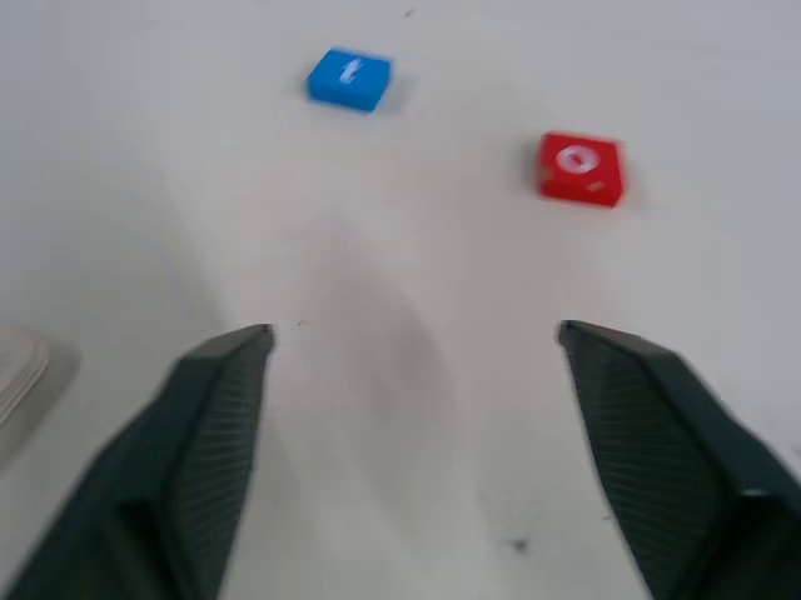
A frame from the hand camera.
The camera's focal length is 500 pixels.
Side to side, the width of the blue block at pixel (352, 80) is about 1.4 inches.
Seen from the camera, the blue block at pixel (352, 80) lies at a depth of 8.9 inches.
